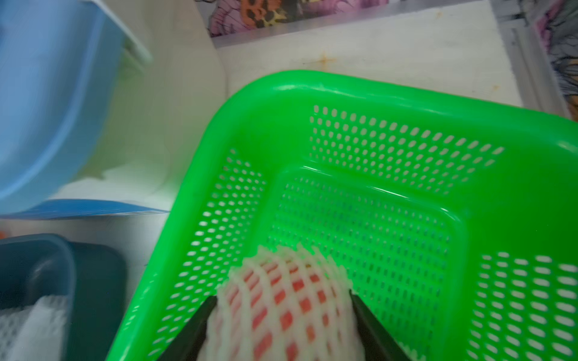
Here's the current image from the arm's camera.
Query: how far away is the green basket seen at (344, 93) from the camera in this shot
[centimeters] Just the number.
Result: 14.7
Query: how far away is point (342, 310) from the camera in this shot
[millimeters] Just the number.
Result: 78
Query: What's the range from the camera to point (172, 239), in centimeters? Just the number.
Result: 14.4
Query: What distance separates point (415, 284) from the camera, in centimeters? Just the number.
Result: 18.8
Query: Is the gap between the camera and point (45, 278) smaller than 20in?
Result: yes
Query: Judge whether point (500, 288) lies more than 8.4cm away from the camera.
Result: yes
